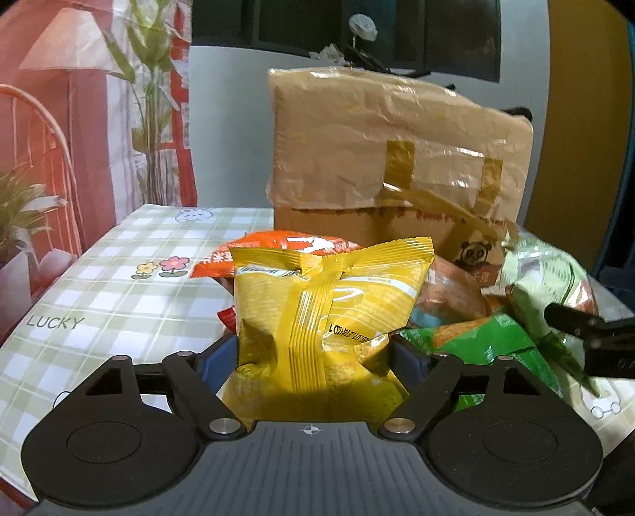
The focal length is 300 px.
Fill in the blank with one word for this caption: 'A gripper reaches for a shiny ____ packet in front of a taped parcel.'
Yellow
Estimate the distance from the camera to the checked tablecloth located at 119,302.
283 mm.
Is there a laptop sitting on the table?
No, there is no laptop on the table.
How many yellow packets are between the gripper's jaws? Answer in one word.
One
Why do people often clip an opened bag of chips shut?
Keeping air and moisture out helps the chips stay crisp for longer.
